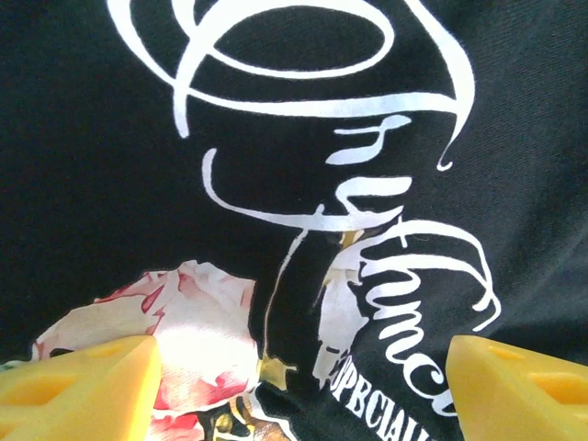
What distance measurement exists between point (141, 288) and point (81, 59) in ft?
0.18

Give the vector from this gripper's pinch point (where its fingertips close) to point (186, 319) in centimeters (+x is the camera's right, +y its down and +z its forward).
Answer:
(-3.1, -0.9, 0.2)

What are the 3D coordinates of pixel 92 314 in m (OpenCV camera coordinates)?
(-0.052, 0.023, 0.089)

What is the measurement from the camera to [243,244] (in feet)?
0.32

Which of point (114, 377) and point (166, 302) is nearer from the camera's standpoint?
point (114, 377)

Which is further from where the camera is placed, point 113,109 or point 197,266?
point 197,266

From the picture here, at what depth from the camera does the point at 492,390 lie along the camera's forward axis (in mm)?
73

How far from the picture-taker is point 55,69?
0.07 m

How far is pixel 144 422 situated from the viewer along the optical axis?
87 millimetres

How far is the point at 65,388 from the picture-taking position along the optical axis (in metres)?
0.07

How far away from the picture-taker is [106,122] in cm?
7.6

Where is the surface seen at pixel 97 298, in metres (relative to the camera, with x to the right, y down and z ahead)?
(-0.051, 0.019, 0.090)

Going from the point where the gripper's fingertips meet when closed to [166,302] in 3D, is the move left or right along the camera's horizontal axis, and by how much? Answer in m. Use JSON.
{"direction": "left", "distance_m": 0.036}

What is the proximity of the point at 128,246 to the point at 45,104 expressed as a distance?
0.115 feet

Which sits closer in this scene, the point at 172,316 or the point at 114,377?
the point at 114,377

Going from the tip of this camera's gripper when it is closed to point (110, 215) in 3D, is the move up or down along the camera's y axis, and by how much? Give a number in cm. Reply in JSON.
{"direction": "up", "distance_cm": 3.6}

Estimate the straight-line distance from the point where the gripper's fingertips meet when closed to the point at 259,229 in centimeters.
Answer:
3.5

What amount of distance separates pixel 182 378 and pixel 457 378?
7.3 cm

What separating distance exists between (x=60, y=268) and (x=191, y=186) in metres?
0.04

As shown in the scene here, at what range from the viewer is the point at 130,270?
0.297 feet

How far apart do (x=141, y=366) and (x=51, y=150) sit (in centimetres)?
5.2

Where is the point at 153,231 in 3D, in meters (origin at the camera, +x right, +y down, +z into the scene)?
(-0.036, 0.003, 0.089)

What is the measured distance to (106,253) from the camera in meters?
0.09

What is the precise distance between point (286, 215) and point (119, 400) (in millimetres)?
56

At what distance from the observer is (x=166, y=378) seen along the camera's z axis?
9.8 centimetres
